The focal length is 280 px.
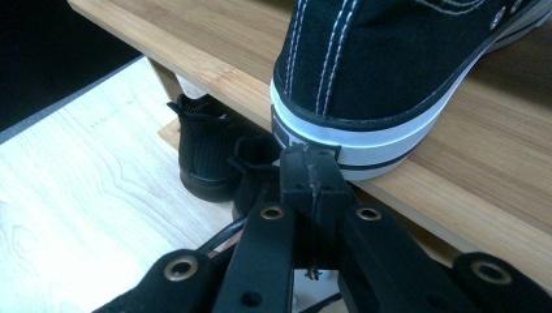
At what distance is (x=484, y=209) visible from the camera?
4.26 inches

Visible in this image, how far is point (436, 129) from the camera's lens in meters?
0.14

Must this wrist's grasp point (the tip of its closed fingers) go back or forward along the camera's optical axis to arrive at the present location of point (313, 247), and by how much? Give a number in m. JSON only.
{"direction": "back", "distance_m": 0.029}

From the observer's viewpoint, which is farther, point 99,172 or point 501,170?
point 99,172

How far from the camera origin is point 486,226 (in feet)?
0.34

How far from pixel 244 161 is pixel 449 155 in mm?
127

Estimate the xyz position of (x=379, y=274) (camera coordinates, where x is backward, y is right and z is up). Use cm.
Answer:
(-5.6, 2.1, -2.3)

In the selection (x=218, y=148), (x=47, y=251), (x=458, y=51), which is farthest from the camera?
(x=47, y=251)

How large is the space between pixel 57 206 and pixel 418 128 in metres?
0.41

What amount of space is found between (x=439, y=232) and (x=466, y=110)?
0.07 meters

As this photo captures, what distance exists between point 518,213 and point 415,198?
0.04 meters

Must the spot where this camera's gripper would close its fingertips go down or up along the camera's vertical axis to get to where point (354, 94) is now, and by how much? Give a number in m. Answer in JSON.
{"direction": "up", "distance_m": 0.027}

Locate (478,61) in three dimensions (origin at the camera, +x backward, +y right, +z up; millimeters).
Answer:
(-163, 118, 54)

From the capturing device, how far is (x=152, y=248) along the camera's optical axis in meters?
0.31

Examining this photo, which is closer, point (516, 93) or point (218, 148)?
point (516, 93)

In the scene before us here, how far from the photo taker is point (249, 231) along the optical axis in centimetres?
6.7

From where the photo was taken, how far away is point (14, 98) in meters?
0.57

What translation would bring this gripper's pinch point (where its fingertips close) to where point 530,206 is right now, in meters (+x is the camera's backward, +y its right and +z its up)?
(0.000, 0.093, -0.014)

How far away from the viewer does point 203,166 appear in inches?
10.99

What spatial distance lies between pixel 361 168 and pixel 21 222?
1.358ft

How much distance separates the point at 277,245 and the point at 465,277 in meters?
0.04

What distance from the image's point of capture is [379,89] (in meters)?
0.09

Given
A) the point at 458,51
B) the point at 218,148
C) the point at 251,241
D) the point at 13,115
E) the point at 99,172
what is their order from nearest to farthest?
1. the point at 251,241
2. the point at 458,51
3. the point at 218,148
4. the point at 99,172
5. the point at 13,115

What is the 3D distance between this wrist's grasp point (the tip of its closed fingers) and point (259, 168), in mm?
87

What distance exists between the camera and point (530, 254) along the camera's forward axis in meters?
0.10

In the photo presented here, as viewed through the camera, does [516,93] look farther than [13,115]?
No

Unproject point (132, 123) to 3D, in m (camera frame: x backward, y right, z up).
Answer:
(-0.415, -0.211, 0.048)
